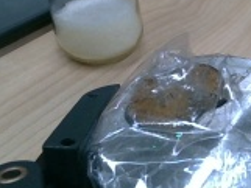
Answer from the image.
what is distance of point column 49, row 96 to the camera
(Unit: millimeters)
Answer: ~276 mm
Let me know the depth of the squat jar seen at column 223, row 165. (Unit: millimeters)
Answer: ~67 mm
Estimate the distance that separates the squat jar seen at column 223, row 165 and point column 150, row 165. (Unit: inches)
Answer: ~0.6 in
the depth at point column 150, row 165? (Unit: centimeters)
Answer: ~7.1 cm
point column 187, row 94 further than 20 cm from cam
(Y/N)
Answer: N
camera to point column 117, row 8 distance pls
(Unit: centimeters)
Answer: ~27.2 cm
